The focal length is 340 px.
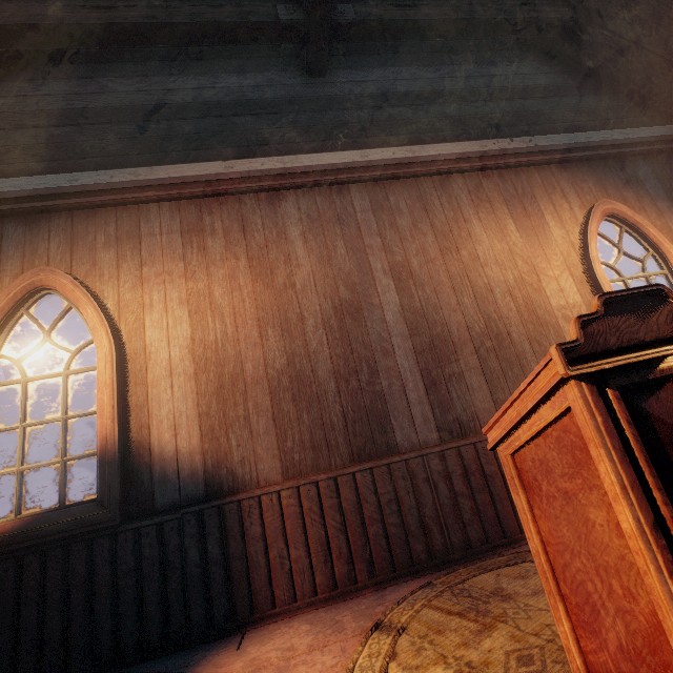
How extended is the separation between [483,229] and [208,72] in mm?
3850

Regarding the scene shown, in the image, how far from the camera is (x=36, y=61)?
154 inches

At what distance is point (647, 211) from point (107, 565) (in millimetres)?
6545

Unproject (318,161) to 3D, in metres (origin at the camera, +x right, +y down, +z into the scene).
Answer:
(-0.20, -1.94, 3.72)

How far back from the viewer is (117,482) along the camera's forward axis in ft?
8.35

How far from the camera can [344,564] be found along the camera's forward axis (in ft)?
8.43

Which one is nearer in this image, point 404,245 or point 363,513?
point 363,513

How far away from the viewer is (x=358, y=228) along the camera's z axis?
3605 mm

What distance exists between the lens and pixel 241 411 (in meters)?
2.88

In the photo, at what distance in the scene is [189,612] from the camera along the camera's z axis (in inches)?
93.5

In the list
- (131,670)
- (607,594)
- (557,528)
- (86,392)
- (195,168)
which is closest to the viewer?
(607,594)

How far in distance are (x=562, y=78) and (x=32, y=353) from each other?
287 inches

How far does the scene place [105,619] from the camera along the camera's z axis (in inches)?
91.0

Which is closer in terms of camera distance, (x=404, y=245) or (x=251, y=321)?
(x=251, y=321)

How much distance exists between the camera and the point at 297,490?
2697mm

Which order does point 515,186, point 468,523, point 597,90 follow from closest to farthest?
1. point 468,523
2. point 515,186
3. point 597,90

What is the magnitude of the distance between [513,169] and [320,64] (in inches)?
107

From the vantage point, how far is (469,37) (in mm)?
4332

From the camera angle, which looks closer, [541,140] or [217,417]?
[217,417]

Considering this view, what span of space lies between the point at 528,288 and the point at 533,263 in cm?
34

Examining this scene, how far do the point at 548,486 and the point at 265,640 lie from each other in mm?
2040

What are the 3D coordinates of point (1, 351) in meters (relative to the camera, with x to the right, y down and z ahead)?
(-2.86, 0.13, 2.87)

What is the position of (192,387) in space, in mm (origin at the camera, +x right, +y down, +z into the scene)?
(-1238, 440, 2902)
